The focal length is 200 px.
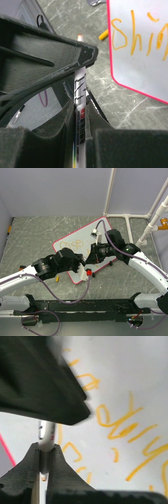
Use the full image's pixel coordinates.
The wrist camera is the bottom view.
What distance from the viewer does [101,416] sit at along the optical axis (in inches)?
11.23

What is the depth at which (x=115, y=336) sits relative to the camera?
29.5cm

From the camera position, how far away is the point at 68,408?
0.338ft

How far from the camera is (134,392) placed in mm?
273

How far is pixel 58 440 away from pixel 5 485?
9.17 inches

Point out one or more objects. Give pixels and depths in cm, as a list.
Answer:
- thin white marker (46, 437): 11.9 cm

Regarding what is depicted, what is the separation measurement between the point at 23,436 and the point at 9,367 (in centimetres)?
25.8

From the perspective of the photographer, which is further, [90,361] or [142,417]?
[90,361]

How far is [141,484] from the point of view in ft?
0.832

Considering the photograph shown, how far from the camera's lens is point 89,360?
0.304 meters

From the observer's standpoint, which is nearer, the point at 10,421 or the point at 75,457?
the point at 75,457

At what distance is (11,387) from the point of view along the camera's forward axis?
0.091 metres

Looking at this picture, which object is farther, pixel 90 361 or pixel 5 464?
pixel 5 464

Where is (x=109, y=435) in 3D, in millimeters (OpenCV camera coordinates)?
(33, 21, 277)

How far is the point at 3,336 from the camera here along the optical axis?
0.079 m

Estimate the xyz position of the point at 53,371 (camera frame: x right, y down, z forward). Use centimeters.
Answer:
(-1.4, -2.1, 8.9)

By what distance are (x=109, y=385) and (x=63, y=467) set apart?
0.208m
